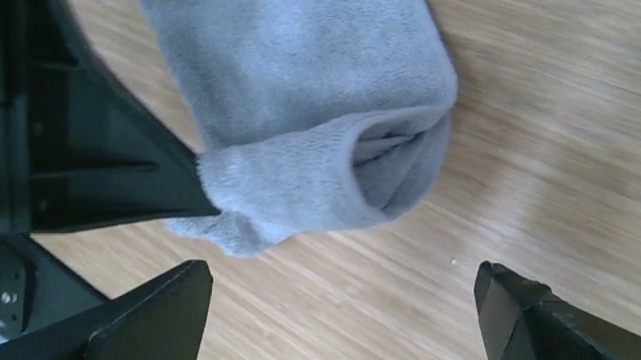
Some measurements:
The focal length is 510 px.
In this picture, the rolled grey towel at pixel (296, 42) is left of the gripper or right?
Left
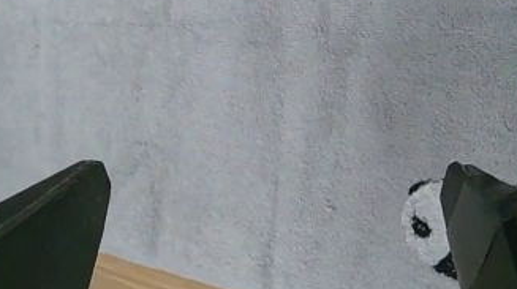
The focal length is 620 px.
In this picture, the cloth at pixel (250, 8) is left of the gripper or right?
Left
